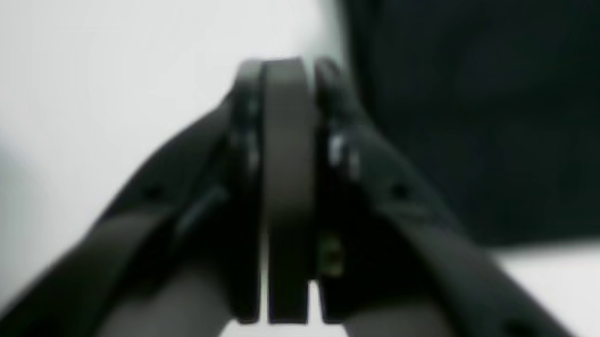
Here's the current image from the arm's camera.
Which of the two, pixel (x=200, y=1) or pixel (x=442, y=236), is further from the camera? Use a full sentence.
Checking pixel (x=200, y=1) against pixel (x=442, y=236), the farther from the camera turns out to be pixel (x=200, y=1).
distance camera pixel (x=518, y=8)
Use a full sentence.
In this image, the depth of pixel (x=518, y=8) is roughly 24 cm.
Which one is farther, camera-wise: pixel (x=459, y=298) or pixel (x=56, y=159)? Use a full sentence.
Of pixel (x=459, y=298) and pixel (x=56, y=159), the one sitting further away is pixel (x=56, y=159).
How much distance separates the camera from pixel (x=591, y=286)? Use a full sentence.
From the lens, pixel (x=591, y=286) is about 23 cm away.
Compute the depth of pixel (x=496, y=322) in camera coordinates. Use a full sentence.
In camera coordinates, pixel (x=496, y=322) has a depth of 7 cm.
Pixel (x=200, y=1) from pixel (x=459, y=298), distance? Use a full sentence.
A straight line from pixel (x=200, y=1) to pixel (x=459, y=298) would be 21 cm long.
